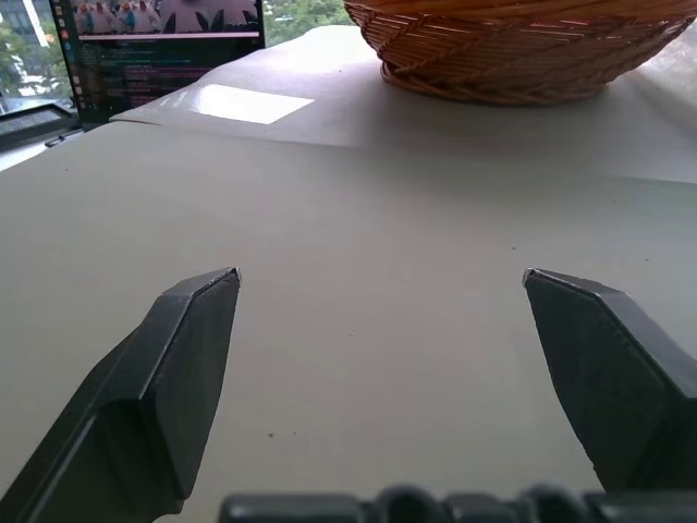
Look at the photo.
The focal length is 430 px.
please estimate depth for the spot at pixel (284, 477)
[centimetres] 10 cm
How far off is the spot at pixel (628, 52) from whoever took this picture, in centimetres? 25 cm
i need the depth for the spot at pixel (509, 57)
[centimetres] 25 cm
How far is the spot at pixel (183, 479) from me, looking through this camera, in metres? 0.07 m
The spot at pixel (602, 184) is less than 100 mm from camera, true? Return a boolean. false
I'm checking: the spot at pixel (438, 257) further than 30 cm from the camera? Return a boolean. false
